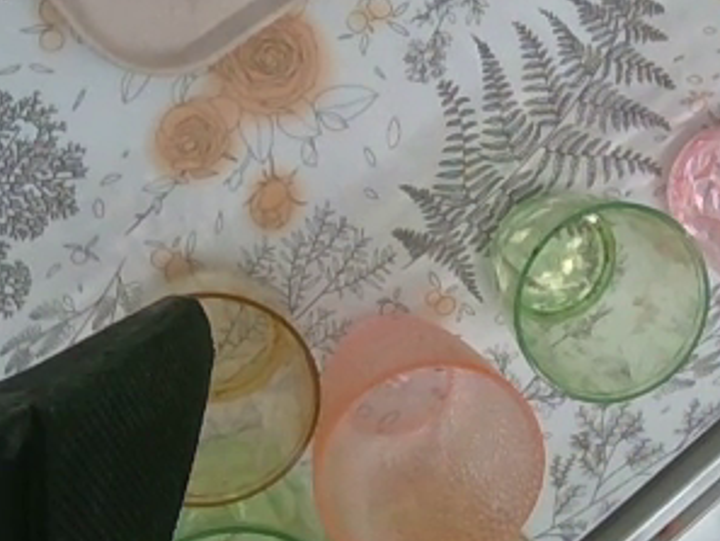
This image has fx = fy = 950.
sensor-to-pixel (546, 117) distance	39 cm
farther from viewpoint pixel (178, 471) vs pixel (294, 476)	pixel (294, 476)
shallower of pixel (709, 408) and pixel (663, 294)	pixel (663, 294)
range to pixel (675, 54)	39 cm
pixel (507, 411) depth from viewpoint	32 cm
dist pixel (507, 411) to pixel (663, 294)	9 cm
